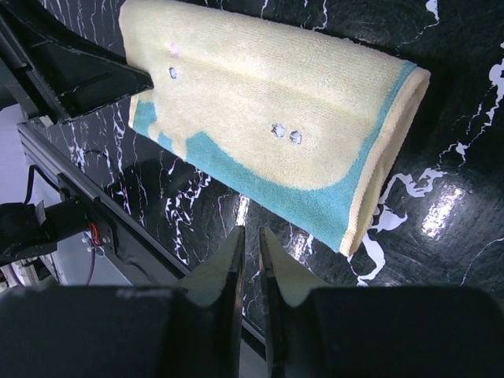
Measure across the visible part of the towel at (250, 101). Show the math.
Physical size: about 12.4 cm
Opposite edges: (219, 179), (283, 24)
Size in pixels = sqrt((283 - 219)^2 + (179 - 24)^2) = 168 px
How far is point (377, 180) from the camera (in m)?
0.170
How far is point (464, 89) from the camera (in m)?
0.149
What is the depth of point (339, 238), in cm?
19.4
